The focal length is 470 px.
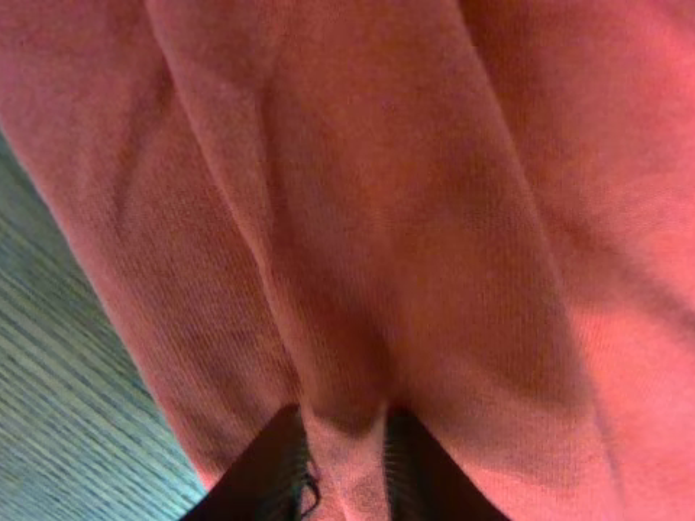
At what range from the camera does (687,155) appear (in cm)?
9.3

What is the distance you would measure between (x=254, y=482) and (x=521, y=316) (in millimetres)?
56

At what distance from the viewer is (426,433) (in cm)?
7.9

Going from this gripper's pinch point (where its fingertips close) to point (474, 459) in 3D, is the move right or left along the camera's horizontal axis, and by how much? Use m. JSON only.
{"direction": "right", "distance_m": 0.027}

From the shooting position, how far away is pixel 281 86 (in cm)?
7.8

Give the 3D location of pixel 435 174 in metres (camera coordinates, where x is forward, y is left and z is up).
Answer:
(0.084, -0.016, 0.015)

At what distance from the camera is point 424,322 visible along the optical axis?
0.091 meters

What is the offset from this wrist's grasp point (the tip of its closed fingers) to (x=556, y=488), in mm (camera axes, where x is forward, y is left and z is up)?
(7, -47, -15)

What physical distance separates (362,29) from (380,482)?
3.39 inches

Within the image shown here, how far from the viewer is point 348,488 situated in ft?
0.317

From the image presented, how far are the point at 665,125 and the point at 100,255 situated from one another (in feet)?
0.359

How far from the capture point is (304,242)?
0.085m

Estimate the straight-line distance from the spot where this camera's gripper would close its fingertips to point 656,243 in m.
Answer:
0.075

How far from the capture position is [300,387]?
9.2 centimetres

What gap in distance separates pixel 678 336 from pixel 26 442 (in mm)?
136

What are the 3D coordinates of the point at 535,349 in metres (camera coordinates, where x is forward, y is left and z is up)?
(0.091, -0.036, -0.017)

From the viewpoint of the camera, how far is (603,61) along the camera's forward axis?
0.088m

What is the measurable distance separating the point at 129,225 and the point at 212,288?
0.059ft

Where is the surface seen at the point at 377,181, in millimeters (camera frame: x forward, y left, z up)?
(84, -5, 14)

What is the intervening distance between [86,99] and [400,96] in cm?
5.2

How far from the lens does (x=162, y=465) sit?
9.6 cm
